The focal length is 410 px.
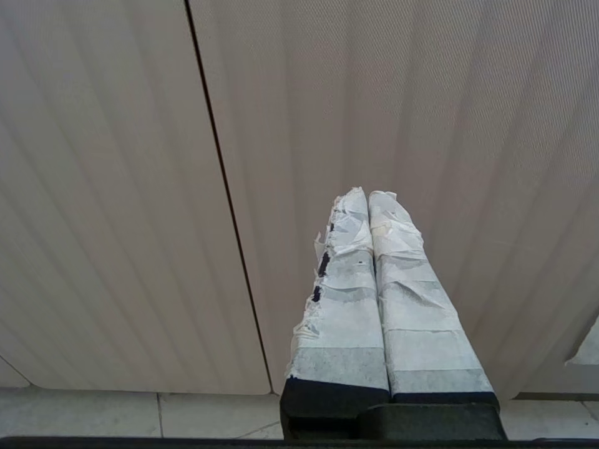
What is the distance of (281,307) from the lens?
50.4 cm

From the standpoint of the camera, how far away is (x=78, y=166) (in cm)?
38.6

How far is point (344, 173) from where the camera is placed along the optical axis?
1.187 ft

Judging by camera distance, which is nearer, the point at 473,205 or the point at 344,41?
the point at 344,41

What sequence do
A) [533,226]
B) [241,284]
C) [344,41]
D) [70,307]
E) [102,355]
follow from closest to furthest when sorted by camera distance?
[344,41], [533,226], [241,284], [70,307], [102,355]

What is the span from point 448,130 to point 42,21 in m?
0.31

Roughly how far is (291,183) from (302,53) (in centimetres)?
11.7

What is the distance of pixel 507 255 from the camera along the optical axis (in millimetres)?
411

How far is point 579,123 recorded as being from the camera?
12.12 inches

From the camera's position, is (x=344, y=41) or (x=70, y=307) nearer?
(x=344, y=41)

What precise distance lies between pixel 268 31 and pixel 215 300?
32.3 centimetres

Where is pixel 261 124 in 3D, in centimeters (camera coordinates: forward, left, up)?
(33.8, 3.0, 8.2)

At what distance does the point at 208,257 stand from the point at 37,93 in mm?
209

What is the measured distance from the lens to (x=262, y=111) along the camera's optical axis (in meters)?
0.33

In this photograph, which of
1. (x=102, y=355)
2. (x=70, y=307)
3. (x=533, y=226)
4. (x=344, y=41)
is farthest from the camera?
(x=102, y=355)

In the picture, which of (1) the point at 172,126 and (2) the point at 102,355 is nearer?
(1) the point at 172,126

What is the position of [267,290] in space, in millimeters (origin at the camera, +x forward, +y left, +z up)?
(483, 37, -78)

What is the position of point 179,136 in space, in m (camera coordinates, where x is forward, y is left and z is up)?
(0.353, 0.100, 0.074)

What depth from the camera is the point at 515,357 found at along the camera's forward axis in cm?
54.7

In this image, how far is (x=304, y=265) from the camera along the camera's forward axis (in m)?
0.45

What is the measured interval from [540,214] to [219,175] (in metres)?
0.30

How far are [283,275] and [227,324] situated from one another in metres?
0.13

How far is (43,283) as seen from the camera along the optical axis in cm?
51.5
